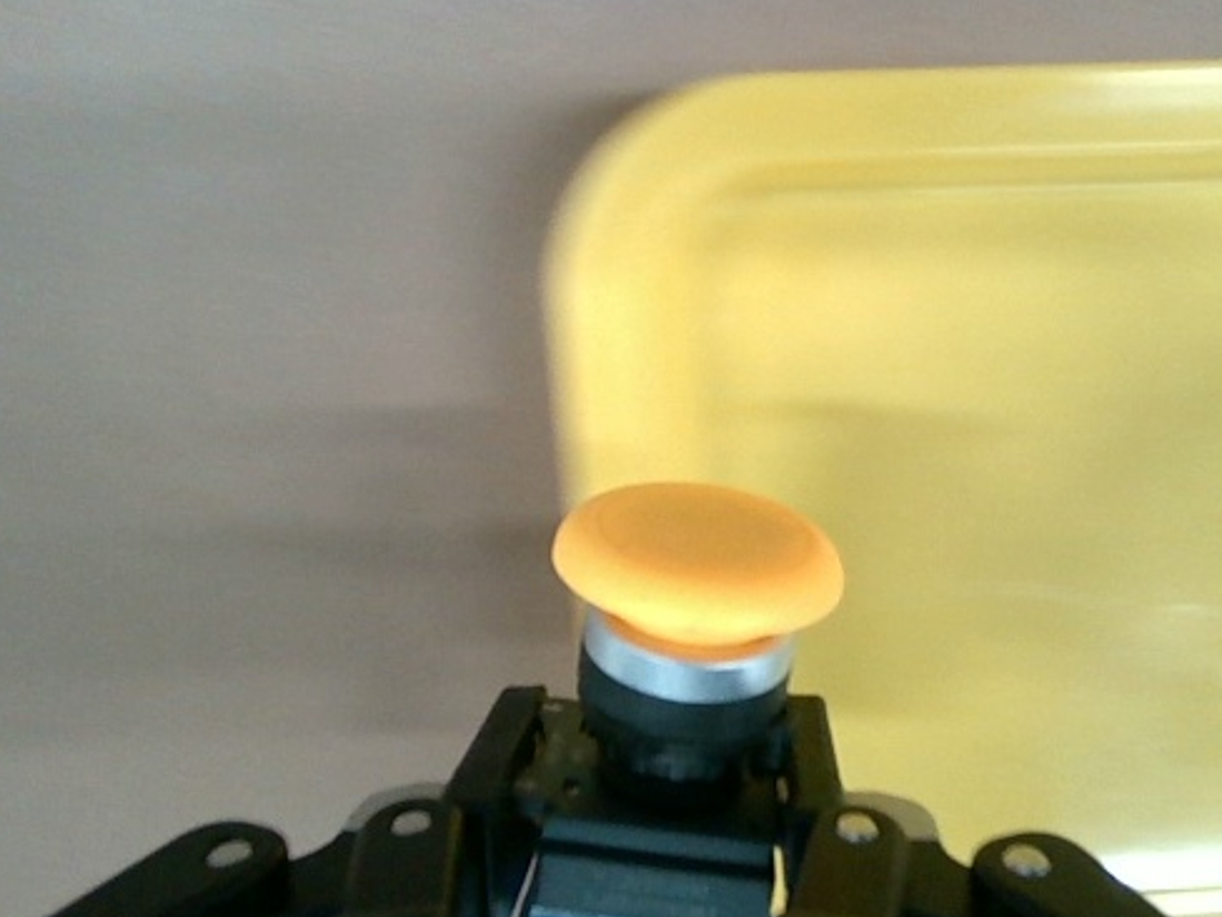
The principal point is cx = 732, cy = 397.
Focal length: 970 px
### What is the position of the orange-yellow button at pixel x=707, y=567 expressed in the camera frame? Axes: x right, y up, z forward. Answer in cm.
[-0.3, -2.3, 13.1]

